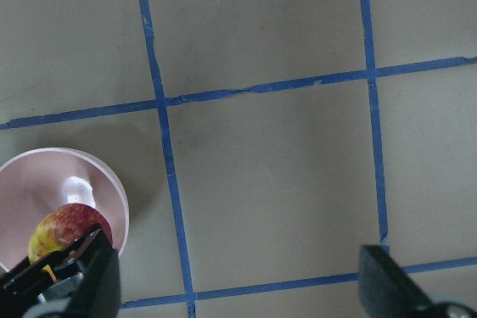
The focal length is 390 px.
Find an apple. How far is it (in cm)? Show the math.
Pixel: (64, 225)
Opposite edges: (30, 238), (105, 219)
Size in pixels = sqrt((105 - 30)**2 + (238 - 219)**2) = 77 px
Actual size ~ 7.3 cm
Distance = focal length * actual size / size in pixels = 390 * 7.3 / 77 = 37.0 cm
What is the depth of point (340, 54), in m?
0.43
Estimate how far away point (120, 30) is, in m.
0.43
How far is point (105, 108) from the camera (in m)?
0.45
